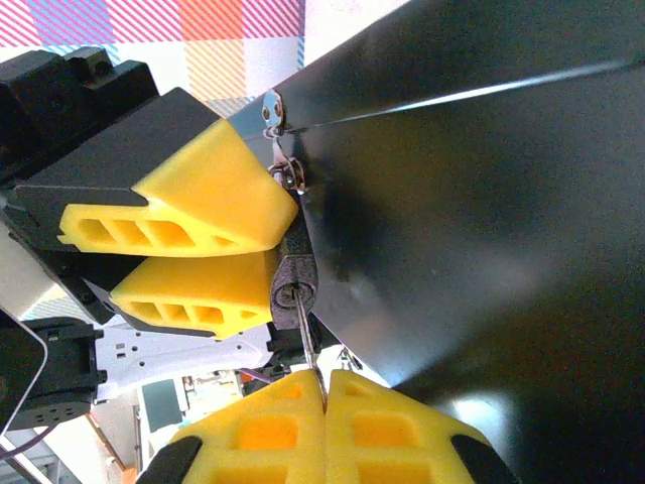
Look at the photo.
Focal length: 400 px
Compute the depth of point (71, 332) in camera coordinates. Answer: 39.7 centimeters.
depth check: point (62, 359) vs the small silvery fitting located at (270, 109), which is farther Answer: Point (62, 359).
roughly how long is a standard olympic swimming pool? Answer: it's 50 metres long.
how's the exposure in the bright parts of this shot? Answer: it's pretty overexposed, with the background areas looking washed out.
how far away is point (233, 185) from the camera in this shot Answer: 10.7 centimeters.
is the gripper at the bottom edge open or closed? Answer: closed, or very nearly
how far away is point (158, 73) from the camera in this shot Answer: 57.0 centimeters.
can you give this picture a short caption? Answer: robot grippers working beside a glossy black panel
